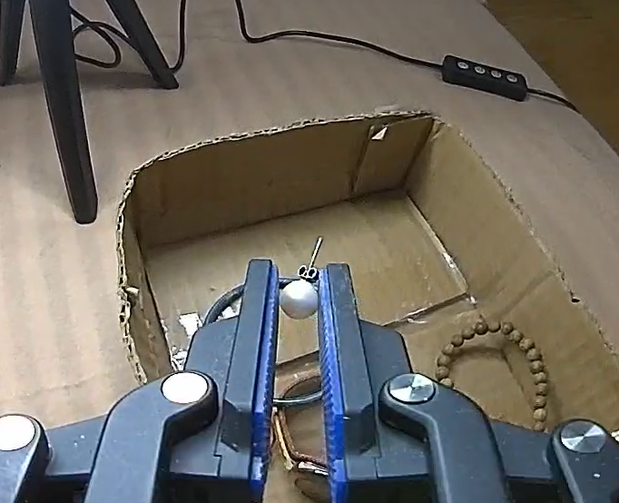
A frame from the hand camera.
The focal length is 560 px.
Measure the surface at (191, 185) to the surface at (501, 401), straight line. In inches, please.
7.3
Which is the more faraway one, the surface at (435, 187) or the surface at (191, 185)?
surface at (435, 187)
How far into the scene is the surface at (468, 40), counting from the camera in inches?
17.3
Checking: how far is the surface at (398, 423) from my camera right now in inches?
3.2
what is distance between the surface at (468, 40) and the surface at (435, 187)
In inches, please.
8.4
The surface at (454, 118) is how far from the camera in inches?
14.9
Estimate how far the surface at (398, 423) lies from the surface at (454, 118) in the physical scene. In inches, please.
13.1
